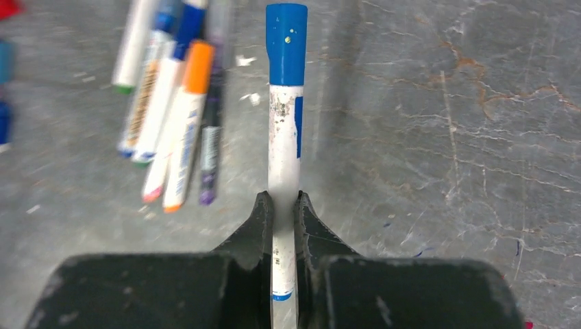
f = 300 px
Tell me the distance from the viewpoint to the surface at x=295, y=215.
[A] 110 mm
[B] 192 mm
A
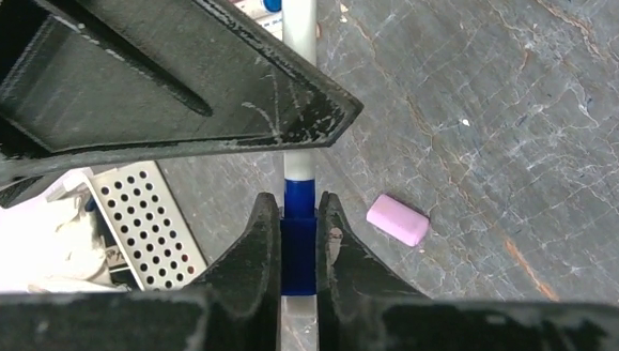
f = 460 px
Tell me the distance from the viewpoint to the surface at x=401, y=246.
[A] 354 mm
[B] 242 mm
A
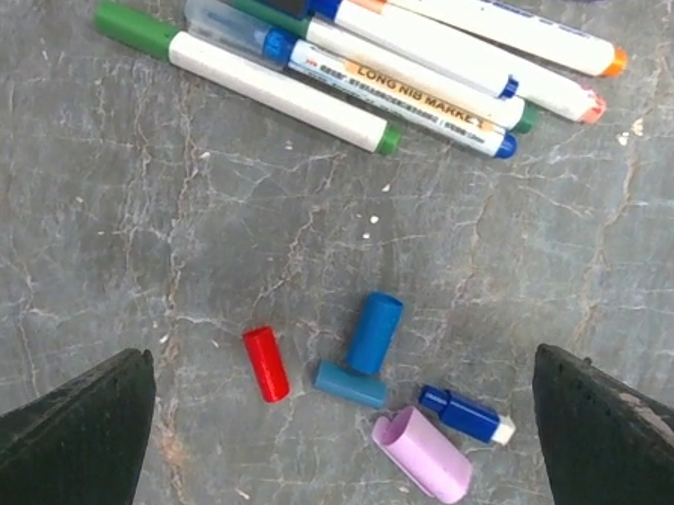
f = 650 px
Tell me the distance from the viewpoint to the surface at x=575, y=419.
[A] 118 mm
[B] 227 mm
A
